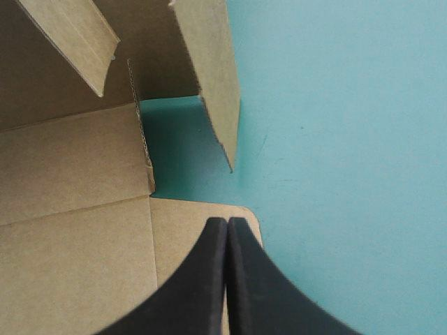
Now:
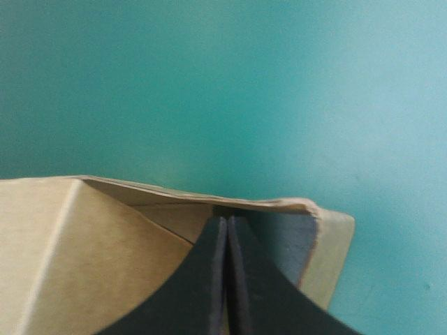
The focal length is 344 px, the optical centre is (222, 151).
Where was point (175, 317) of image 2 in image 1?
on the gripper
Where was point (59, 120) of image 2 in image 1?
out of view
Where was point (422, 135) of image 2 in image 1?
[286, 36]
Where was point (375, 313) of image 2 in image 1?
[274, 159]
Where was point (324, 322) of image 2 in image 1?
on the gripper
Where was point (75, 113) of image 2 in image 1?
out of view
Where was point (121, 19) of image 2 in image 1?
out of view
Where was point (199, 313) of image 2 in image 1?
on the gripper
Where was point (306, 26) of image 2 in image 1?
out of view
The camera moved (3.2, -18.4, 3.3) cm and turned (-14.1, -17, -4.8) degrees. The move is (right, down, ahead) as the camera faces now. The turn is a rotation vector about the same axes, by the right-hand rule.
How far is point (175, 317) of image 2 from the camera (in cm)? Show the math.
Same point in image 1: it moves with the camera, so can't triangulate
Depth by eye: about 6.4 cm
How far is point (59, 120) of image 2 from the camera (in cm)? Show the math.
Same point in image 1: out of view, so can't triangulate
Depth by eye: about 41.5 cm
